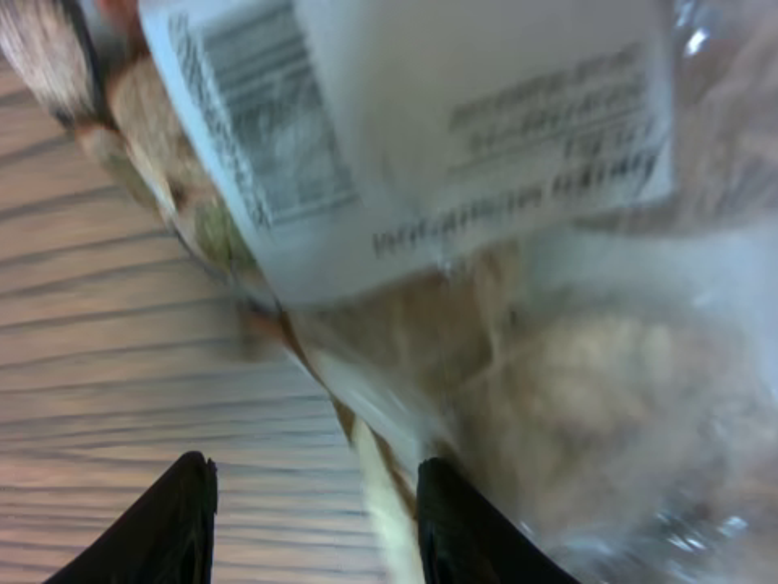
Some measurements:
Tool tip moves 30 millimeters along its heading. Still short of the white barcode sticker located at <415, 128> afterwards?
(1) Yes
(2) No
(2)
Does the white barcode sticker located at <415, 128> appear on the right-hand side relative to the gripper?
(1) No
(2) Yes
(2)
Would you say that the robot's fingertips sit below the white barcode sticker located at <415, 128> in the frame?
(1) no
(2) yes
(2)
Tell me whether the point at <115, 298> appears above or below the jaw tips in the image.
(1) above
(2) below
(1)
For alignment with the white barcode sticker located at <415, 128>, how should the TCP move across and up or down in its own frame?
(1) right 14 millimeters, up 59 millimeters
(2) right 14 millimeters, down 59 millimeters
(1)
